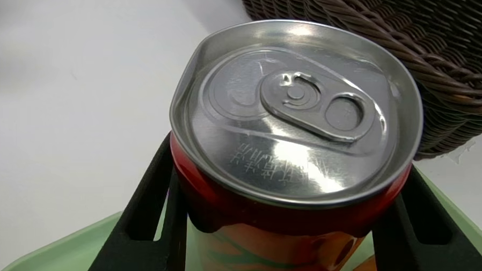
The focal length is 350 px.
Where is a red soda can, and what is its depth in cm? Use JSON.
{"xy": [295, 168], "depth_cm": 8.2}
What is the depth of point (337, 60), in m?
0.108
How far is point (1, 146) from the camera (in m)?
0.244
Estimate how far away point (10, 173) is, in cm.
23.2
